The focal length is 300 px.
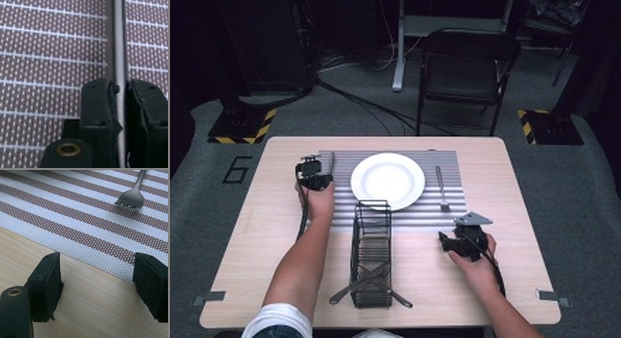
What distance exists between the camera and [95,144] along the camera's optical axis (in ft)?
0.251

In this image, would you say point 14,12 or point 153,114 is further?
point 14,12

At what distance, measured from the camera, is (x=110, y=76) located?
0.102 meters

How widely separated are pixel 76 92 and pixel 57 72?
12 millimetres

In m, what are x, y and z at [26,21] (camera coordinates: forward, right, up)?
(0.132, -0.025, 0.028)

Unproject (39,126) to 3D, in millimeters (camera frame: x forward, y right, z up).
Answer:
(111, -16, -16)

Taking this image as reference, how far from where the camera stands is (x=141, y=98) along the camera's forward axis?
0.294 feet

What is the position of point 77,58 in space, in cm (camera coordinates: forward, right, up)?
(12.8, -0.3, 1.1)

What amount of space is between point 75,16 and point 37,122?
0.054 metres

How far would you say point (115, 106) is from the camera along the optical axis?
0.096m

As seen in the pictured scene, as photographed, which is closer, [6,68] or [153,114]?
[153,114]

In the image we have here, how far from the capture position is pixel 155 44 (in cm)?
13.9

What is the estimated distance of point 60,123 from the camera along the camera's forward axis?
113mm

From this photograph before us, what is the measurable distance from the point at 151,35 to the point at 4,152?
85 mm

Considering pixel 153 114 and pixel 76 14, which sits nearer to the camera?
pixel 153 114

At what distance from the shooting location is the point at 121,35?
10.7 cm

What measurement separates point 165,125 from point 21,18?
0.084 meters

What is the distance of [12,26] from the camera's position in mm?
129

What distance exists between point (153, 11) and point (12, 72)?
7.7 cm

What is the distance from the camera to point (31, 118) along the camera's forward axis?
0.112 metres
